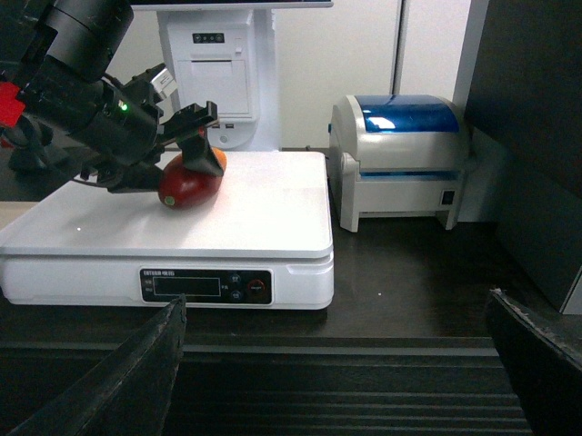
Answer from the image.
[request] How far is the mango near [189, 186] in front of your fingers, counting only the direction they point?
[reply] 10.0 inches.
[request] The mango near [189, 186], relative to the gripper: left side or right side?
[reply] Left.
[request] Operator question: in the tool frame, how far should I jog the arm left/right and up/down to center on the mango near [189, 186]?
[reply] Left 4.7 inches / down 3.0 inches.
